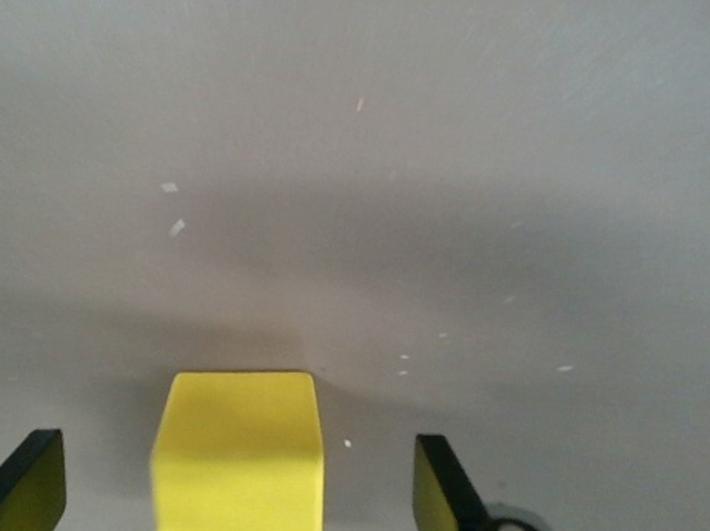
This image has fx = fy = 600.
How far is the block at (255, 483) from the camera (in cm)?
16.3
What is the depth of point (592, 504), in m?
0.23
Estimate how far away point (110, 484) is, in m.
0.23
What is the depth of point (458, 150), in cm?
19.3
